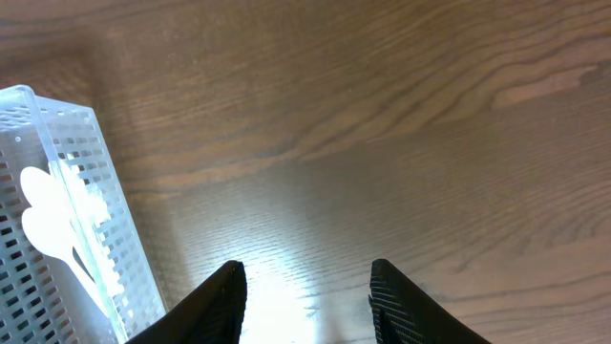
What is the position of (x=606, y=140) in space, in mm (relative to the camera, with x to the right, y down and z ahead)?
(346, -34, 349)

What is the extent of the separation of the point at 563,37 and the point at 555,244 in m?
0.235

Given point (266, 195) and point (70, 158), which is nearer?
point (70, 158)

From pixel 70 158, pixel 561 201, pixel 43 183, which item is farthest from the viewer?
pixel 561 201

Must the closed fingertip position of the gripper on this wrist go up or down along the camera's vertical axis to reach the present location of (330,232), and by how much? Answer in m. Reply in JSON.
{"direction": "down", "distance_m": 0.037}

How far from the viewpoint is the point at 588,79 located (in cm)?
34.0

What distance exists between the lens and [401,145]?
0.346 m

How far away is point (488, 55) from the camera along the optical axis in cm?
33.4

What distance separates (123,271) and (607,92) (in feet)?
1.820

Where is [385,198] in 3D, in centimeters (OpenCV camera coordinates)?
(9.4, 3.2, 35.5)

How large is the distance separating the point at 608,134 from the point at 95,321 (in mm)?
632

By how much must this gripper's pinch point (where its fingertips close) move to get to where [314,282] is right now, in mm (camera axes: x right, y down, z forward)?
(14, 98, 273)

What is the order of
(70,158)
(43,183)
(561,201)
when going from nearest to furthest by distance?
(70,158) < (43,183) < (561,201)

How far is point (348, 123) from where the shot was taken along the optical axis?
34.2cm

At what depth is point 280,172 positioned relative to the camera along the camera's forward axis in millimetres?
348

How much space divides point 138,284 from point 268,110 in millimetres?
235

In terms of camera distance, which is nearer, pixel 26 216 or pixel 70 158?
pixel 70 158

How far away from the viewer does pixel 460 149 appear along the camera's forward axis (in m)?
0.348

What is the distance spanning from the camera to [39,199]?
0.326m

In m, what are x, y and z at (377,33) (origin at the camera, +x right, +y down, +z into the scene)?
(0.080, -0.146, 0.329)

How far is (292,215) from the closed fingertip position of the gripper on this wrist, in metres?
0.261

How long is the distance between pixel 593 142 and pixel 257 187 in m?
0.385

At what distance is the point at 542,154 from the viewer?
35.0 cm

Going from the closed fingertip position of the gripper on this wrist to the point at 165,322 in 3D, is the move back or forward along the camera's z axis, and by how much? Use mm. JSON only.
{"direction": "back", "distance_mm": 36}

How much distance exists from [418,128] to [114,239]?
0.341 metres

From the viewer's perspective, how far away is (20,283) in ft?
1.039
